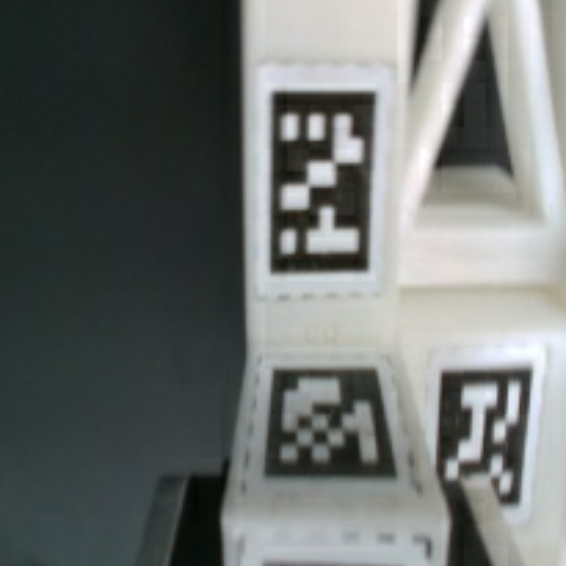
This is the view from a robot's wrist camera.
Question: Tell me if the tagged leg bar at x=324, y=194 is nearer to the camera than 6.8 in.
1: Yes
2: No
Answer: 1

Question: Checking: how far is the spot at pixel x=53, y=230 from my camera right now?
1: 3.6 in
2: 1.8 in
3: 7.2 in
Answer: 3

Question: Depth of the spot at pixel x=23, y=561 from the viewer?
1: 34.5 in
2: 8.4 in
3: 17.0 in
Answer: 2

Question: Tell me the distance between the camera and the spot at pixel x=387, y=131.
1: 4.0 in
2: 2.2 in
Answer: 1

Question: In terms of distance to the camera, which is greater: the spot at pixel x=327, y=73 or the spot at pixel x=78, y=310?
1: the spot at pixel x=78, y=310
2: the spot at pixel x=327, y=73
Answer: 1

Question: How far off is the spot at pixel x=51, y=194 from the spot at pixel x=316, y=142?
1: 3.6 in
2: 5.1 in
Answer: 2

Question: what depth is the spot at pixel x=316, y=142 at
1: 7.6 in
2: 4.0 in
Answer: 2

